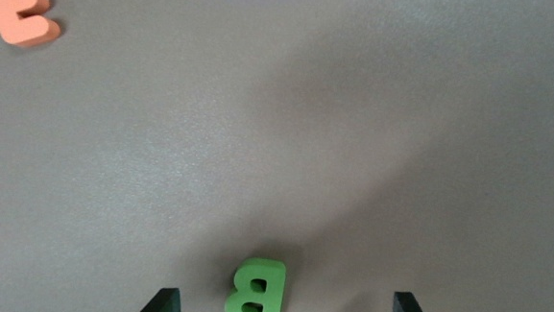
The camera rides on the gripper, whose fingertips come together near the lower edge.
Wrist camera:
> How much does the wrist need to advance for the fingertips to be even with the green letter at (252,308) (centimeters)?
Estimated 0.6 cm.
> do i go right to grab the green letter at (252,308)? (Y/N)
N.
